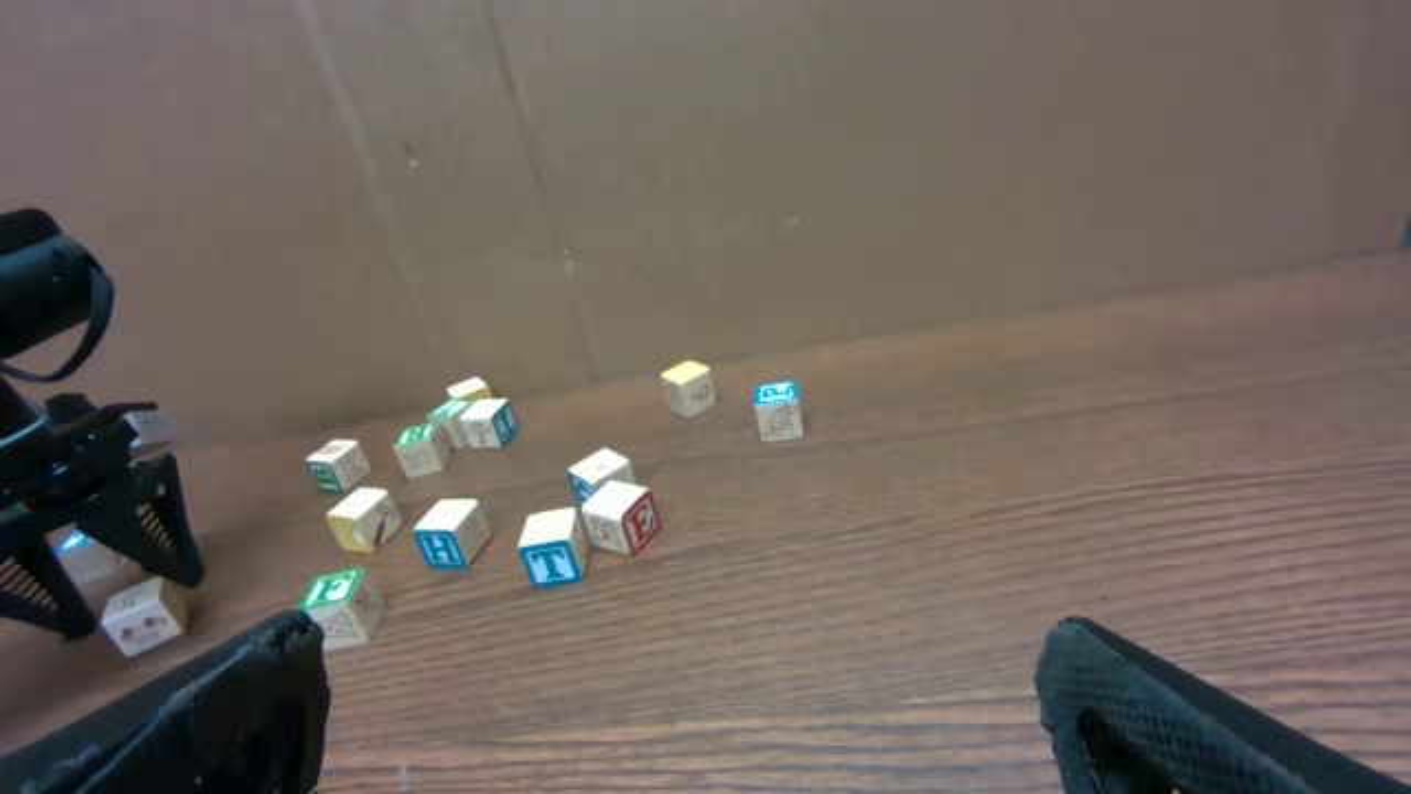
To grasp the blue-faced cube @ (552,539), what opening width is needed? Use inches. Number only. 1.4
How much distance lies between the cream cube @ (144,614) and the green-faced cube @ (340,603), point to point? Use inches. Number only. 5.7
